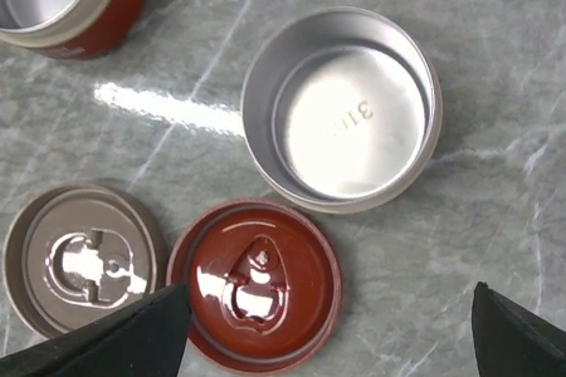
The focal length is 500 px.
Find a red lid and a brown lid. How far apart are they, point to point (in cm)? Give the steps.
Red lid: pixel (262, 273), depth ≈ 33.3 cm
Brown lid: pixel (86, 250), depth ≈ 35.1 cm
Gap in the image plane ≈ 13.0 cm
Depth gap = 35.1 - 33.3 = 1.8 cm
Total distance = √(gap in the image plane² + depth gap²) = √(13.0² + 1.8²) = 13.1 cm
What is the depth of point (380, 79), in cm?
31.5
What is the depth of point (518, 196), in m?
0.316
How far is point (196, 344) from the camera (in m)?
0.333
